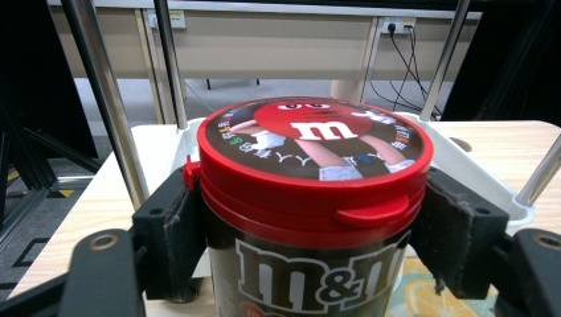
Input: From where the camera is, is the upright candy jar near x=314, y=218 the more distant one compared to the point at x=15, y=127?
Output: no
Input: Which is farther away in this picture, the point at x=475, y=281 or the point at x=58, y=97?
Output: the point at x=58, y=97
Input: How much is the distance from the upright candy jar near x=314, y=218 to the point at x=58, y=97?
Output: approximately 133.7 cm
Input: Distance from camera: which is greater, the point at x=175, y=181 or the point at x=62, y=23?
Output: the point at x=62, y=23
